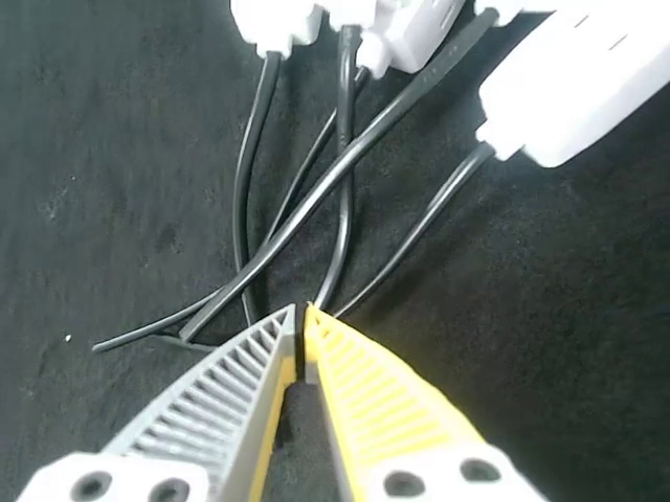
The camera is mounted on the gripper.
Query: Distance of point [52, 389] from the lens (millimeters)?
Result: roughly 177 mm
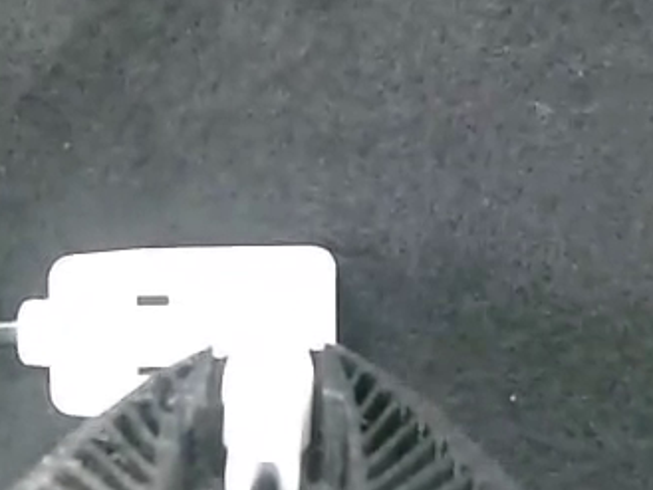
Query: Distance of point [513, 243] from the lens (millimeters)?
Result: roughly 169 mm
